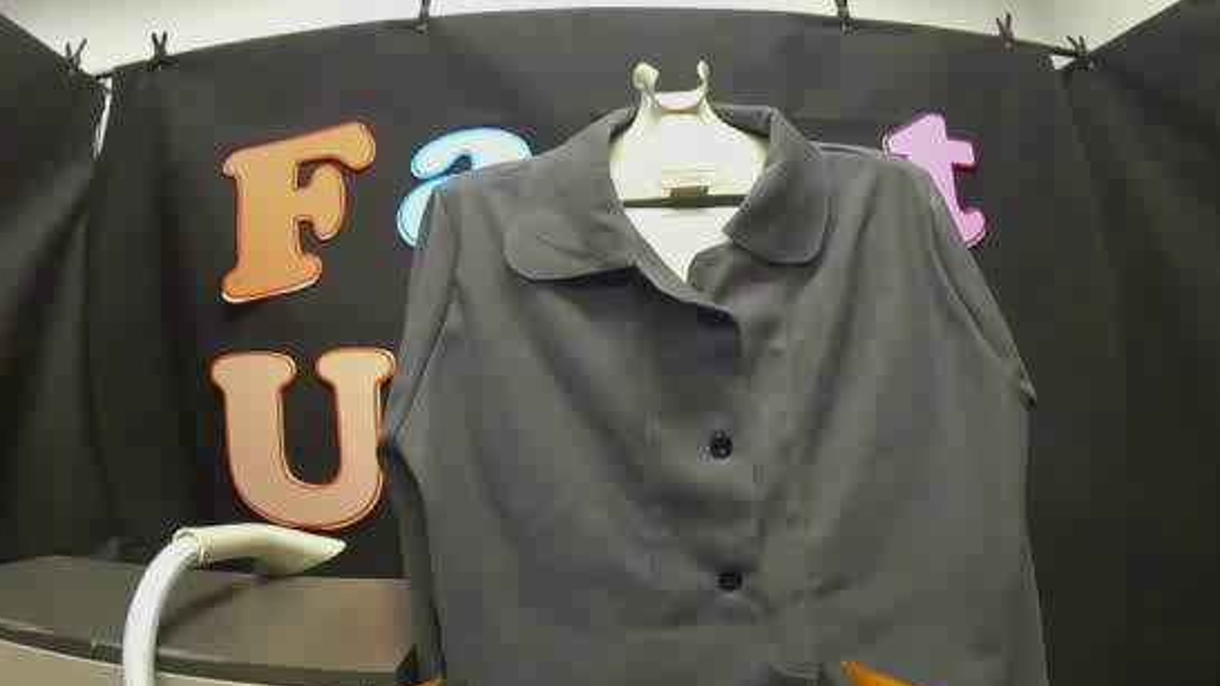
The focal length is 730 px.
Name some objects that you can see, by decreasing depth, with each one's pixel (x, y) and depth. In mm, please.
- pink letter: [926, 141], 1181 mm
- blue letter: [479, 148], 1148 mm
- orange letter: [280, 186], 1096 mm
- orange letter: [253, 387], 1066 mm
- white clothes hanger: [675, 148], 540 mm

